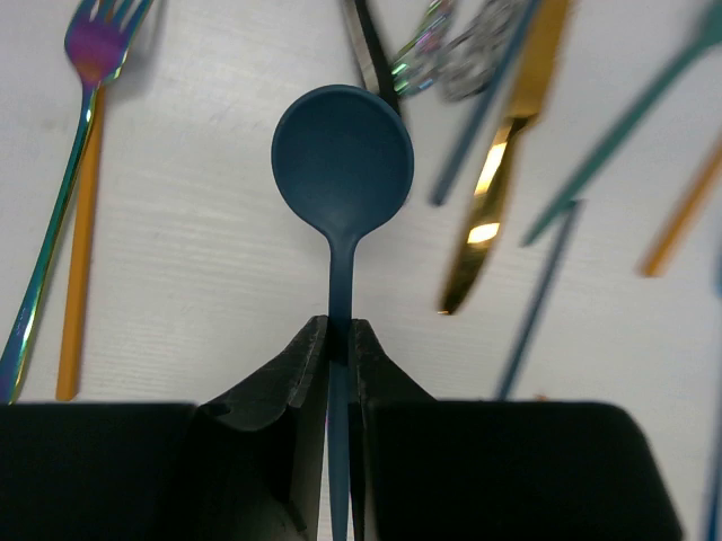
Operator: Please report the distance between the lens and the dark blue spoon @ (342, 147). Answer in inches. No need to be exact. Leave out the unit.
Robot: 5
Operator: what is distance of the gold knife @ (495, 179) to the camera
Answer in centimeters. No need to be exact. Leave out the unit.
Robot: 21
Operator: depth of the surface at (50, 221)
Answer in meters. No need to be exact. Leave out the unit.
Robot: 0.19
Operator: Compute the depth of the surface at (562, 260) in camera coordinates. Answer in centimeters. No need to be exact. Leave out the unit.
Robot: 22
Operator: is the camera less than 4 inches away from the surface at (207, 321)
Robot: No.
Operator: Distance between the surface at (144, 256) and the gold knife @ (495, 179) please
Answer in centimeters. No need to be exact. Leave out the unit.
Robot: 17
